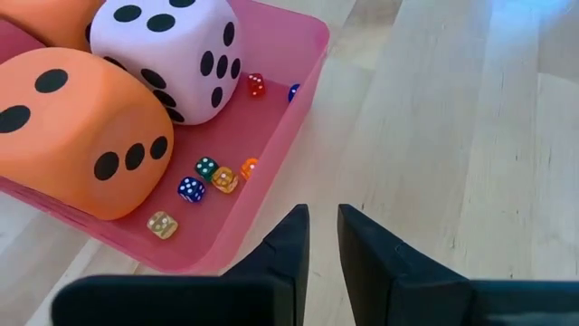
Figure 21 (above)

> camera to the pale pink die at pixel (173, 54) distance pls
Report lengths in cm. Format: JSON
{"value_cm": 17.8}
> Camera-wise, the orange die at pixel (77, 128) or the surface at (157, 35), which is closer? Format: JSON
{"value": "orange die at pixel (77, 128)"}
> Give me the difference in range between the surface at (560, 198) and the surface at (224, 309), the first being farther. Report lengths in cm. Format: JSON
{"value_cm": 18.7}
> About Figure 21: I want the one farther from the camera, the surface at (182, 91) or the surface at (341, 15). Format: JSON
{"value": "surface at (341, 15)"}
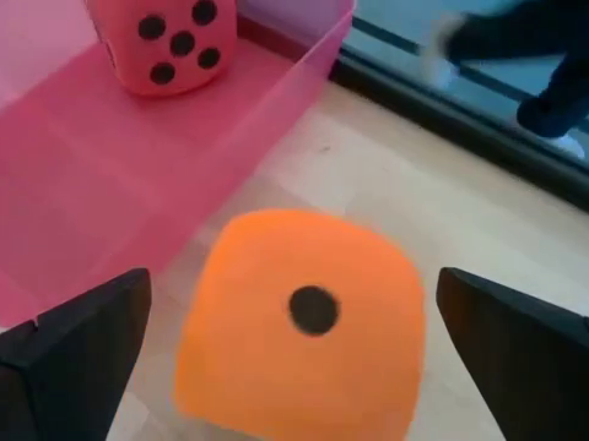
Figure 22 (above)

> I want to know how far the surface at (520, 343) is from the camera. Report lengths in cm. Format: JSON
{"value_cm": 8.1}
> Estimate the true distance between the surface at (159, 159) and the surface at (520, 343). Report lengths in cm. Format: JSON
{"value_cm": 22.6}
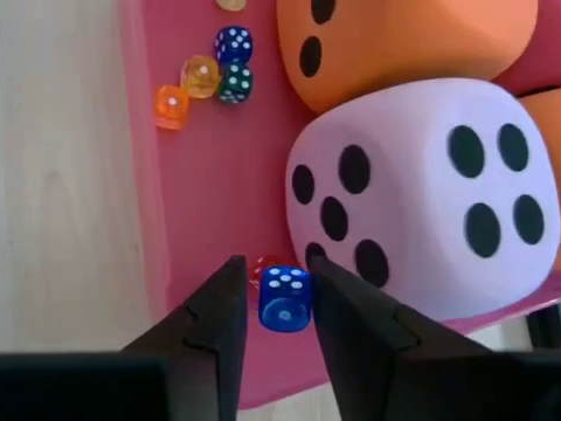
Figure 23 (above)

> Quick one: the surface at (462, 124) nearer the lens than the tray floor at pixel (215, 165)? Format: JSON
{"value": true}
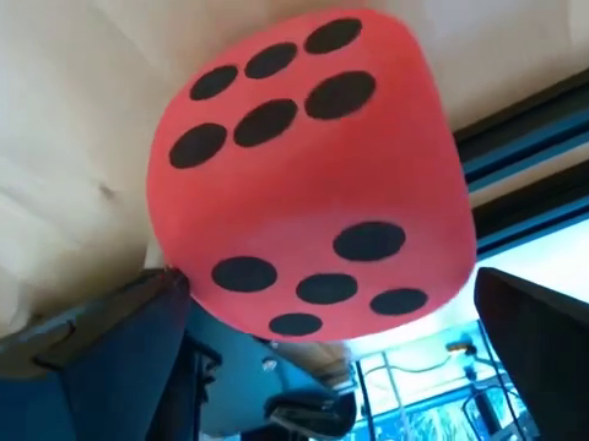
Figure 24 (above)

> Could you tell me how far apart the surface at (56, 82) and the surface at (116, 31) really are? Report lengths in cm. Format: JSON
{"value_cm": 3.5}
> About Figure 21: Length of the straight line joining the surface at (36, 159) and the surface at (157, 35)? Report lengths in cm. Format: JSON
{"value_cm": 9.8}
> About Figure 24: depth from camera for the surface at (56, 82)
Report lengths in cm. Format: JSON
{"value_cm": 15.7}
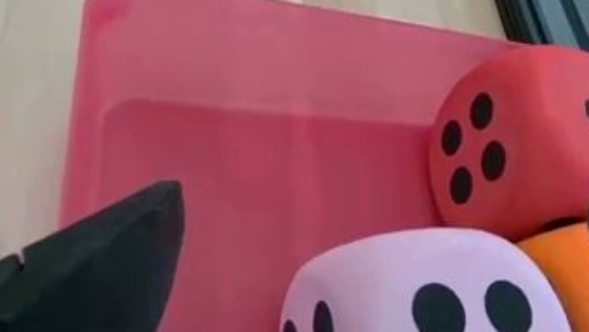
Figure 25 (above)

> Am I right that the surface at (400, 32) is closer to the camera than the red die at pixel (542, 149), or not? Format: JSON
{"value": false}
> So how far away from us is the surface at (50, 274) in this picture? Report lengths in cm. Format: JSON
{"value_cm": 7.3}
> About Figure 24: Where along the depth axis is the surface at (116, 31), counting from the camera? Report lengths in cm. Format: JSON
{"value_cm": 14.5}
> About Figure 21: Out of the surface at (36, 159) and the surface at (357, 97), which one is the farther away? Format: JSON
{"value": "surface at (357, 97)"}
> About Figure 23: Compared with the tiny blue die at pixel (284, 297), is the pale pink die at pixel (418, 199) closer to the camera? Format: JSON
{"value": false}
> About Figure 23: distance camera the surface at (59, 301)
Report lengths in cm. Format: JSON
{"value_cm": 13.5}
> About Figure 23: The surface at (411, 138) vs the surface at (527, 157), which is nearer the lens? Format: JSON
{"value": "surface at (411, 138)"}
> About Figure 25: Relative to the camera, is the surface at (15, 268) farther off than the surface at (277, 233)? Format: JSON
{"value": false}
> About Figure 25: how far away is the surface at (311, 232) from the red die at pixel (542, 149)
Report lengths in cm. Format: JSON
{"value_cm": 10.6}
